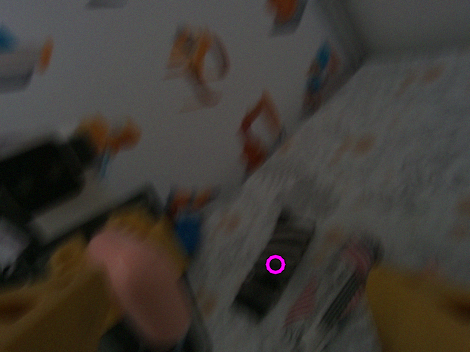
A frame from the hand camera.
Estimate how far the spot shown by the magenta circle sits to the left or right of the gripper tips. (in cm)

6.1 cm right.

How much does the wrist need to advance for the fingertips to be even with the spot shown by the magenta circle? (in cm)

27.5 cm.

